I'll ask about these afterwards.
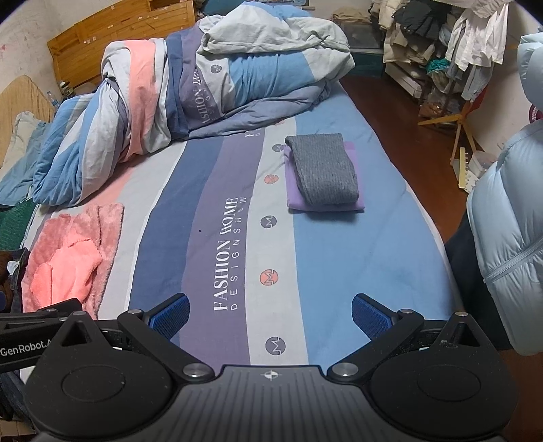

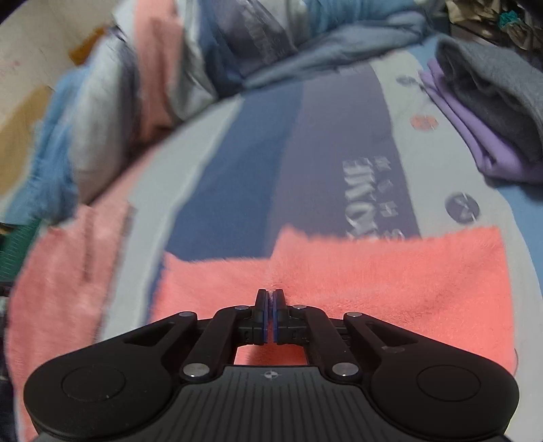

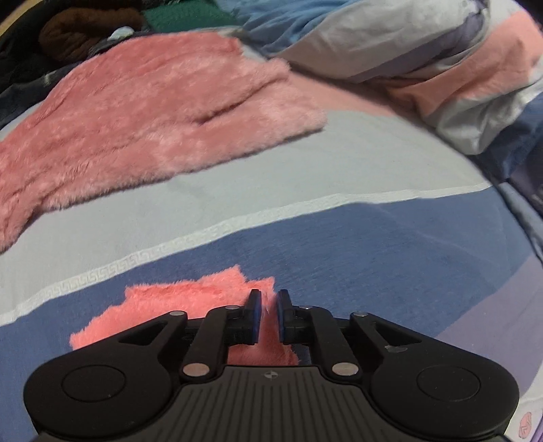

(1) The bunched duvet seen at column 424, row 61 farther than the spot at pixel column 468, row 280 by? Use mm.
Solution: 65 millimetres
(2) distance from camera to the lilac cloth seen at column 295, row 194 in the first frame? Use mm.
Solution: 621 millimetres
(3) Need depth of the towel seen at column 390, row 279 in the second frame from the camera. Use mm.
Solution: 199 millimetres
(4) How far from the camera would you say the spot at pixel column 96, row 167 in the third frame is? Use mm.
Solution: 197 millimetres
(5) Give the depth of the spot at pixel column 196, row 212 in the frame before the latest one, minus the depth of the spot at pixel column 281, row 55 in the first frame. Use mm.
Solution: -424 millimetres
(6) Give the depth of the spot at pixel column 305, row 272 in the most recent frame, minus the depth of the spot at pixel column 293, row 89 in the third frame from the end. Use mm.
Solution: -638 millimetres
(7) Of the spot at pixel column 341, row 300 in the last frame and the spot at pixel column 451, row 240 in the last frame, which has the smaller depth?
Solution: the spot at pixel column 341, row 300 in the last frame
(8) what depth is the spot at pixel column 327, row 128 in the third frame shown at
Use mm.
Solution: 300 millimetres
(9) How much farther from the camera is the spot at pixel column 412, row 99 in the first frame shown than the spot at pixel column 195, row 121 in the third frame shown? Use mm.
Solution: 1608 millimetres
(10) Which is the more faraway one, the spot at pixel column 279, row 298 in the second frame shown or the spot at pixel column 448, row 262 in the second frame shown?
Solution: the spot at pixel column 448, row 262 in the second frame shown
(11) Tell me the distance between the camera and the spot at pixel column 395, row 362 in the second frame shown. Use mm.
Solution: 57 millimetres
